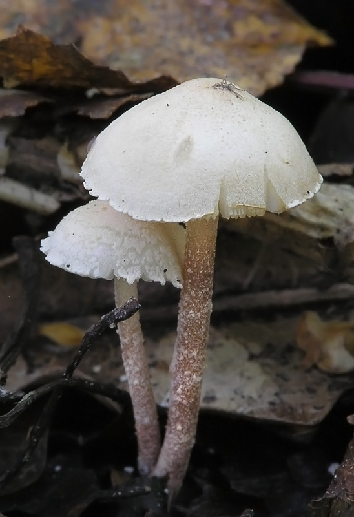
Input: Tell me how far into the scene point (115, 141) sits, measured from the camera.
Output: Somewhere near 0.106 m.
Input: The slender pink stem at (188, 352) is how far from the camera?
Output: It's 0.121 m away.
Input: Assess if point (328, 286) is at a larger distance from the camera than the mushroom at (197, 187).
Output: yes
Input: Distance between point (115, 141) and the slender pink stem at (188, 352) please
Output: Straight line: 0.033 m.
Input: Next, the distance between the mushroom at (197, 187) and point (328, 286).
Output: Best guess: 0.059 m.
